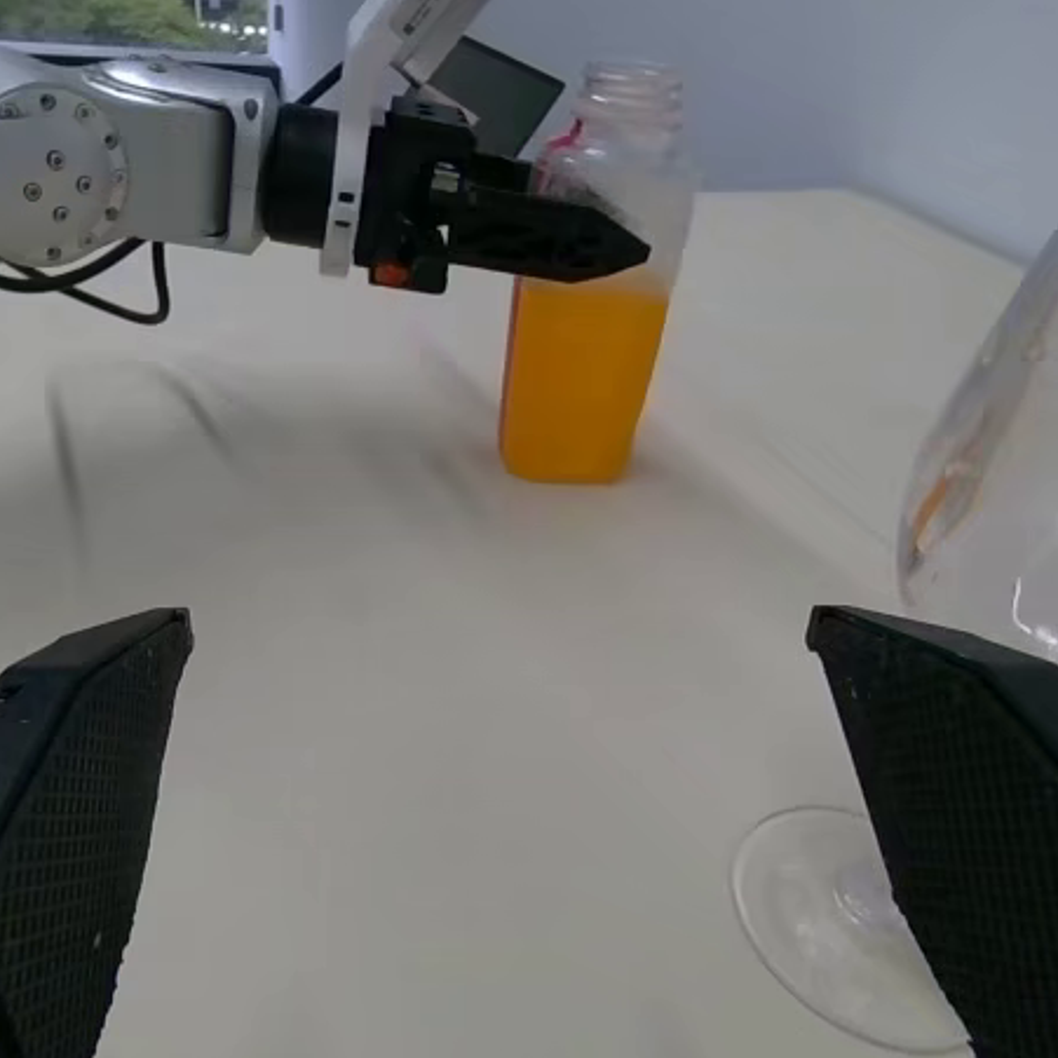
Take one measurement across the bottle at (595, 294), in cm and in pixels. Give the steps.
Actual span ≈ 16.0 cm
Opposite edges: (564, 480), (634, 64)
Apparent span = √((634 - 564)² + (480 - 64)²) = 422 px
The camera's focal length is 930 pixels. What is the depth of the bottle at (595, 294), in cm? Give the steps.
Depth = focal length · actual span / apparent span = 930 · 16.0 / 422 = 35.3 cm
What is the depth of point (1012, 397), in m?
0.15
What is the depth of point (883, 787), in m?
0.09
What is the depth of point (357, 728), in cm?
27.7
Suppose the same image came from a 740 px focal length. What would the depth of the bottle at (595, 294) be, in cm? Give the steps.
Depth = focal length · actual span / apparent span = 740 · 16.0 / 422 = 28.1 cm
